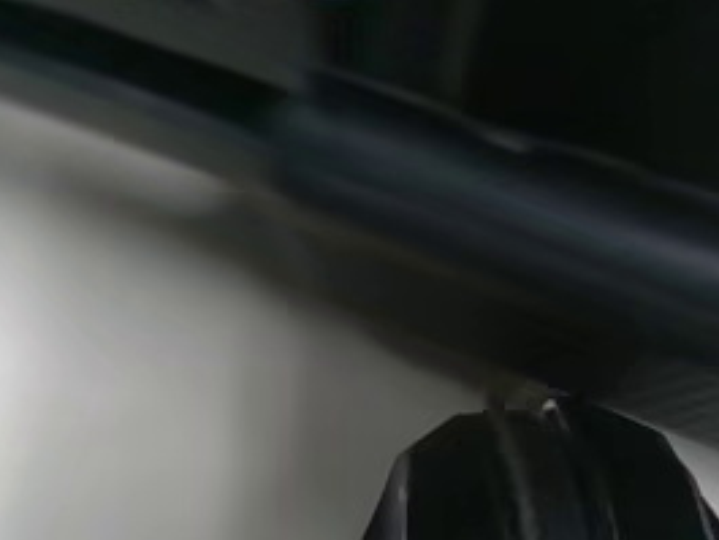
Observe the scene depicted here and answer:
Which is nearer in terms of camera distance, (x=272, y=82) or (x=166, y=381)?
(x=272, y=82)

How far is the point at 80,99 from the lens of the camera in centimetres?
8.7

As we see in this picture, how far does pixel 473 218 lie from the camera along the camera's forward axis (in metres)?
0.066

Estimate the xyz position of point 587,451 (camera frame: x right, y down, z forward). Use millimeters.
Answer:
(15, 12, 69)

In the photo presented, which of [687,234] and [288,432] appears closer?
[687,234]

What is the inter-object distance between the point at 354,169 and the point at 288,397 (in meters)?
0.037

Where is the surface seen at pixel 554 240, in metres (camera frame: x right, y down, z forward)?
(0.012, -0.002, 0.065)

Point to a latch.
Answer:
[666, 28]

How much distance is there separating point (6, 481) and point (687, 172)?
6.9 centimetres

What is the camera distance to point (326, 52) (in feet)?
0.216

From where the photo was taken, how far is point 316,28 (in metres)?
0.065

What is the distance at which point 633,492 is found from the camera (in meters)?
0.066

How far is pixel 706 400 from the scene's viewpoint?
0.077 m

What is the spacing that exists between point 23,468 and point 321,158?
0.161 feet

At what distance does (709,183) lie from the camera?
0.198 ft

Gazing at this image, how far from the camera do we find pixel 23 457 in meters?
0.100

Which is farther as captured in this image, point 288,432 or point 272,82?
point 288,432
